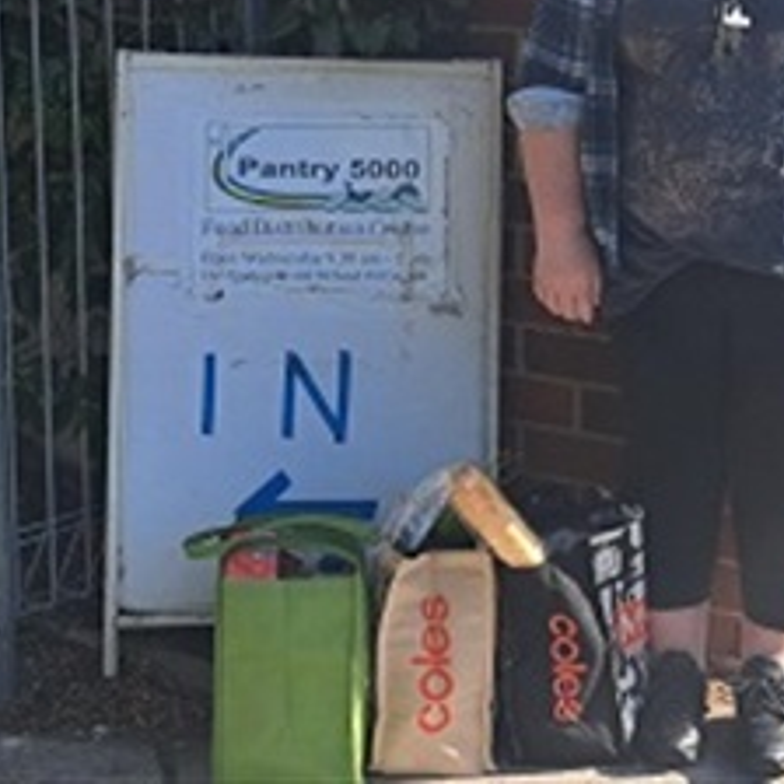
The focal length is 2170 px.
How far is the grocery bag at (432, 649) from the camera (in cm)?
377.7
